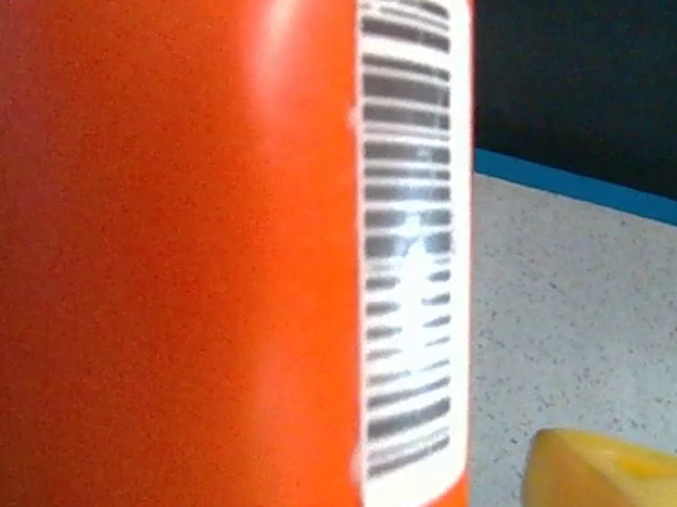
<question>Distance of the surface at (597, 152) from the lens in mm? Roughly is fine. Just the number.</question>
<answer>635</answer>
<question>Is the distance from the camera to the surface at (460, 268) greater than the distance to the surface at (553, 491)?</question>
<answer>no</answer>
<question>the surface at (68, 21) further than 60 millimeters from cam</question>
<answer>no</answer>
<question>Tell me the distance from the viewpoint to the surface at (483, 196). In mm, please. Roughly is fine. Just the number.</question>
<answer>579</answer>
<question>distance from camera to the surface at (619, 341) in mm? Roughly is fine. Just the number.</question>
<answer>462</answer>
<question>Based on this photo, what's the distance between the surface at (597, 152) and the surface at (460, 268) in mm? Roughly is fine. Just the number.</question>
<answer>619</answer>
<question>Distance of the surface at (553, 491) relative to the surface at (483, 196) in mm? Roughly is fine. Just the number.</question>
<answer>507</answer>
